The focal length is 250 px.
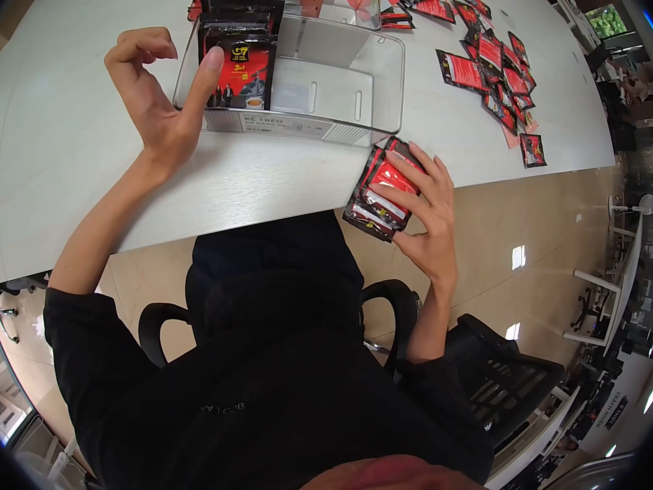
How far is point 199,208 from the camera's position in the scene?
0.237 meters

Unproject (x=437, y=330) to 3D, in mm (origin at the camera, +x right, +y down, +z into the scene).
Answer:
(171, 135, 348)

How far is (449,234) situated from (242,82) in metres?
0.279

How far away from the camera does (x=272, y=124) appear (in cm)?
20.9

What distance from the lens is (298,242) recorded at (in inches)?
18.05

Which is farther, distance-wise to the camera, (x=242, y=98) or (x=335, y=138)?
(x=335, y=138)

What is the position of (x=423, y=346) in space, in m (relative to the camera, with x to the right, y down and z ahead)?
(0.159, 0.169, 0.367)

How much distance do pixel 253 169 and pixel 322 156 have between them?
0.075 meters

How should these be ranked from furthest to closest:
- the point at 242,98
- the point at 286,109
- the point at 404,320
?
the point at 404,320, the point at 286,109, the point at 242,98

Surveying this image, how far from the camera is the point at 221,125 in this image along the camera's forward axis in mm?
222

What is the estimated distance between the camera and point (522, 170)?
1.134 feet

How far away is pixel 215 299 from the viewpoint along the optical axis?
463 millimetres

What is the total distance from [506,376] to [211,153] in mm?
1124

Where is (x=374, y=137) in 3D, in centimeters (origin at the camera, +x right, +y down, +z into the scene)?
(5.7, -12.6, 27.3)

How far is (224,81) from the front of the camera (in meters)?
0.189

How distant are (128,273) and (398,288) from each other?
3.449 feet

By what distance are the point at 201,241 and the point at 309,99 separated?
0.371 meters

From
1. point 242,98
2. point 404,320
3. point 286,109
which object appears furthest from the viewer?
point 404,320

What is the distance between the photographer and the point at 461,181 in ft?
1.060

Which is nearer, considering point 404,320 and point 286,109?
point 286,109

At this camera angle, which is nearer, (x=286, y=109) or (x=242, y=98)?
(x=242, y=98)

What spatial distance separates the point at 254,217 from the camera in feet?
0.835

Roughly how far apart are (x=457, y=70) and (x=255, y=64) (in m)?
0.305
